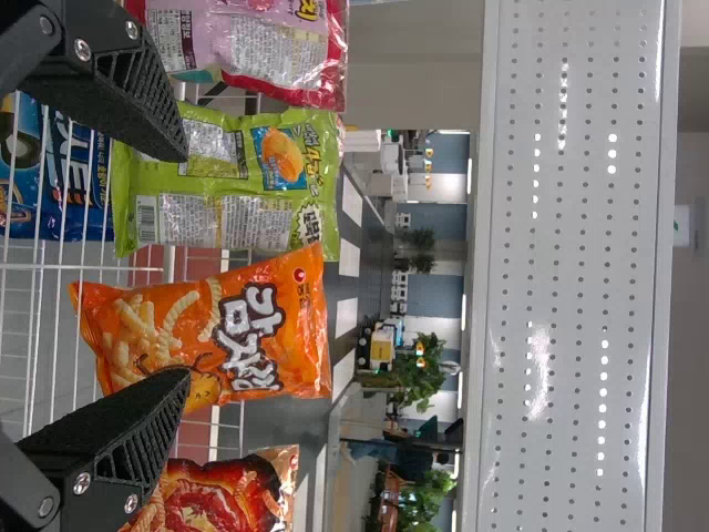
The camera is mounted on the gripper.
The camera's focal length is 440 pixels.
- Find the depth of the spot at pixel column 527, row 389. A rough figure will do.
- 44 cm
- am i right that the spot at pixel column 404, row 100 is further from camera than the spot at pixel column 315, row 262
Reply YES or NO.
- YES
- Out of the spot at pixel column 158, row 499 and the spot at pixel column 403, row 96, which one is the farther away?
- the spot at pixel column 403, row 96
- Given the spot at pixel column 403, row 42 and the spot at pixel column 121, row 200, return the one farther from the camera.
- the spot at pixel column 403, row 42
